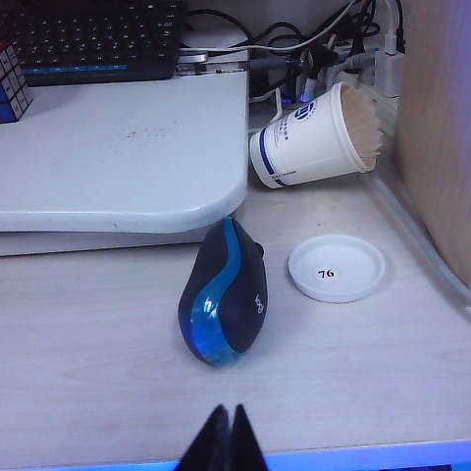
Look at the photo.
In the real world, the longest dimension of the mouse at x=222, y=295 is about 81 millimeters.
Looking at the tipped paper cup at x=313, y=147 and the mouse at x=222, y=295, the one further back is the tipped paper cup.
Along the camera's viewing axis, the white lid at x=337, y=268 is 324 millimeters out.
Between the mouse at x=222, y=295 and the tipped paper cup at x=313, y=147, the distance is 166 millimeters.
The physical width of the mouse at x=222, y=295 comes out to 50 millimeters.
